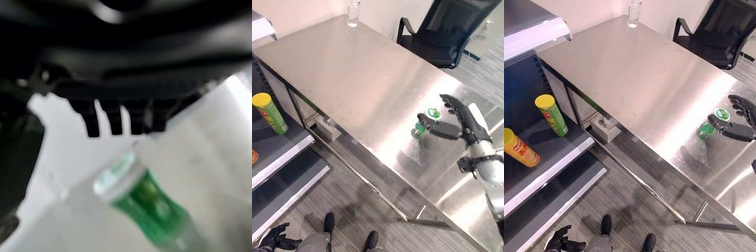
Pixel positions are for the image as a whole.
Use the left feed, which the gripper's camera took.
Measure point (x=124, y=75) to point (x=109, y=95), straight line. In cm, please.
1.8 centimetres.
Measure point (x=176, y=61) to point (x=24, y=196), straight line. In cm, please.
10.7 centimetres.
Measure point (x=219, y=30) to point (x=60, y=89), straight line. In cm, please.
5.8 centimetres.
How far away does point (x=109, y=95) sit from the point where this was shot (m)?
0.077 metres.
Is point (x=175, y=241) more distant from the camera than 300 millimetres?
No.
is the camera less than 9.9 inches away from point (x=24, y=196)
Yes.
